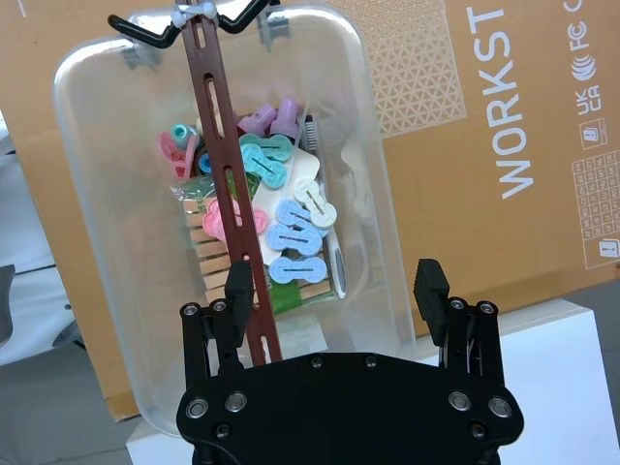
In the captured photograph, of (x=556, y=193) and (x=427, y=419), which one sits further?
(x=556, y=193)

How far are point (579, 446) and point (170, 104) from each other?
1.862ft

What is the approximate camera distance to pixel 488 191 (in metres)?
0.413

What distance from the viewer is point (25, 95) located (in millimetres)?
371

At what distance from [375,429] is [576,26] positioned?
1.574ft

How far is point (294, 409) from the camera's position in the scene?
0.354 feet

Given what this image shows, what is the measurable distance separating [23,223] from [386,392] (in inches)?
22.34

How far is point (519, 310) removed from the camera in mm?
433

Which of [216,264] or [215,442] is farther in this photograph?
[216,264]

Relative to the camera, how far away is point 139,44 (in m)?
0.224

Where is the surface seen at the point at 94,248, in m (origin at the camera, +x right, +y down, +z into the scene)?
(-0.135, 0.010, 0.238)

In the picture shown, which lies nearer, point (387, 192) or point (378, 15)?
point (387, 192)

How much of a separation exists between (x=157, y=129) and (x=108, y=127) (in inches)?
4.49

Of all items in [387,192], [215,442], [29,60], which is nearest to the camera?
[215,442]

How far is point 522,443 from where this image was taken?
41.1 centimetres

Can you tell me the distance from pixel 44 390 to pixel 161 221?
2.665ft

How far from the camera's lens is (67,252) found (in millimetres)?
394

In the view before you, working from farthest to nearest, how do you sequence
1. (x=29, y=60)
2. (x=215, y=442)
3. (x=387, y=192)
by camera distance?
(x=29, y=60)
(x=387, y=192)
(x=215, y=442)

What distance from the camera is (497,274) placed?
1.400ft

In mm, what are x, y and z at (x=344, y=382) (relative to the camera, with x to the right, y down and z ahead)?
(11, 45, 115)

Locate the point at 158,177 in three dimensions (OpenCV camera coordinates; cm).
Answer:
(-15.4, -5.7, 39.1)

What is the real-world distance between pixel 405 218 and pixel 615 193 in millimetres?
240

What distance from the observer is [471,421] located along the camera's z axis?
0.104 meters
